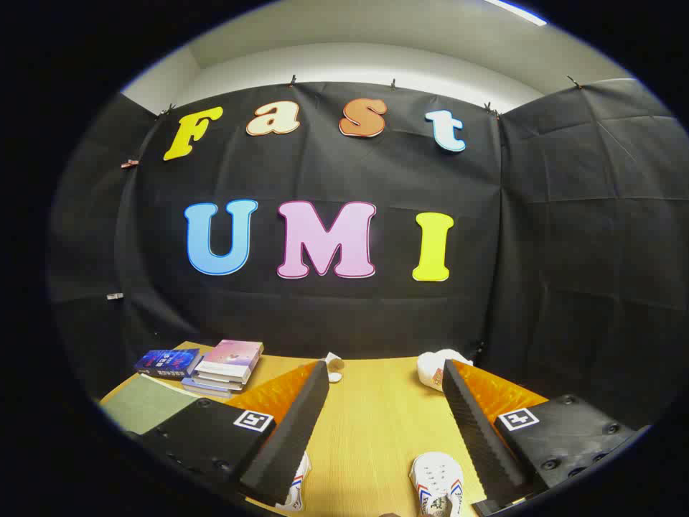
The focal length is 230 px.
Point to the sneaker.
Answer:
(438, 490)

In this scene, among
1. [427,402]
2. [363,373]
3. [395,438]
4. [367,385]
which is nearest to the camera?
[395,438]

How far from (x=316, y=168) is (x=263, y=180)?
0.700 feet

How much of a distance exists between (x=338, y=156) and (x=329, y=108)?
0.311 m

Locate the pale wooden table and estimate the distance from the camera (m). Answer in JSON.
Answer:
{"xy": [372, 423], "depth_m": 0.407}

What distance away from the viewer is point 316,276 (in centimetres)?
85.5

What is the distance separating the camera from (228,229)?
2.748 ft

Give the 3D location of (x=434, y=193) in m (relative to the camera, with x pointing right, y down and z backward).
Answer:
(0.354, -0.308, -0.872)

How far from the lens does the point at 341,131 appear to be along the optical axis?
2.795 feet

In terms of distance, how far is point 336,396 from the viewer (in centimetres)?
53.3

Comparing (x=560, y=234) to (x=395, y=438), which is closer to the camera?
(x=395, y=438)

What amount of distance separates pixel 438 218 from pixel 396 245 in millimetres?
221

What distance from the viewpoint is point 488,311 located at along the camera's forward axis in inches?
35.87

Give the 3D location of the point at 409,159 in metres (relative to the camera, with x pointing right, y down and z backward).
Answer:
(0.248, -0.475, -0.866)

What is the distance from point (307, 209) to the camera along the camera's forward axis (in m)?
0.848

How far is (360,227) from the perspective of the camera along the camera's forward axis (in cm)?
85.9

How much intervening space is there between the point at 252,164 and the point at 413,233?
0.725 meters

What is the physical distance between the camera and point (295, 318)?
2.805 ft

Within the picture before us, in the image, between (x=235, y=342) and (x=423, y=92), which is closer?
(x=235, y=342)
